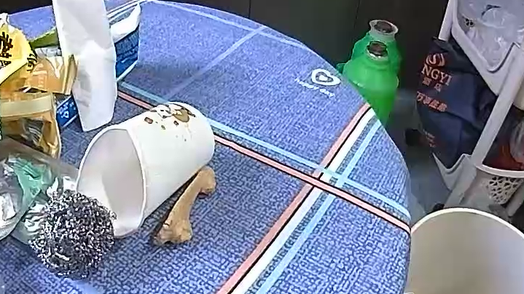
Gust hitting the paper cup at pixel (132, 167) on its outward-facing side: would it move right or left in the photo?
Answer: right
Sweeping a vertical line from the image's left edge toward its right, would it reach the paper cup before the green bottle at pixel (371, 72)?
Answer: yes
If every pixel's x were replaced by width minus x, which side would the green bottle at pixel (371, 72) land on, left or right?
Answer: left
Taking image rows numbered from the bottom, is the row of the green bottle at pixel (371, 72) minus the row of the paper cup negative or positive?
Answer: positive
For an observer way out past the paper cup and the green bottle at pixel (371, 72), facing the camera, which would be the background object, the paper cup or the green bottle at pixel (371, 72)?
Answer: the paper cup
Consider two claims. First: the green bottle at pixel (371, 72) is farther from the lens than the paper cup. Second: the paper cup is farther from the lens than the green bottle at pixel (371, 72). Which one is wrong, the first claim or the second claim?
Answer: the second claim
